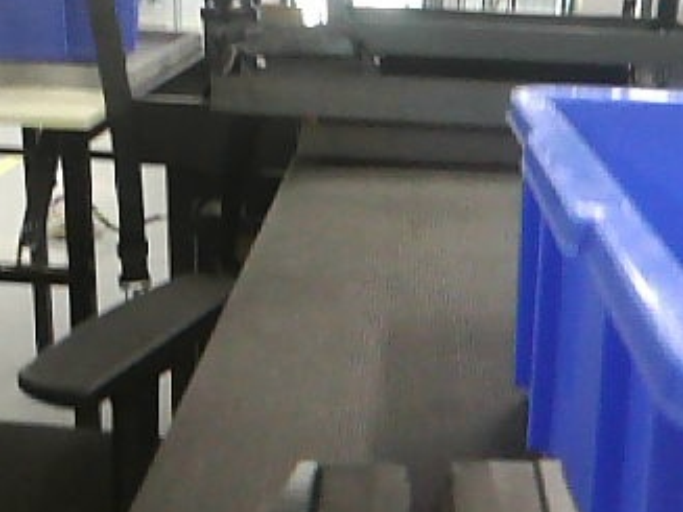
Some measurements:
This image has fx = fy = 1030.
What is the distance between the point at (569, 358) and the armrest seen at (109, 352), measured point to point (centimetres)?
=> 58.0 centimetres
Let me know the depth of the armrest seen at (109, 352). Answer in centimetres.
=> 91.2 centimetres
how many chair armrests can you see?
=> just one
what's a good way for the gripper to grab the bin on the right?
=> pinch its rim from above
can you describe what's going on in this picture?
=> it looks like an indoor work area with a long, dark flat surface running away from the camera. a blue plastic bin sits on the right, and part of a black chair is on the left. the tips of the gripper show at the bottom, and there's another table in the background.
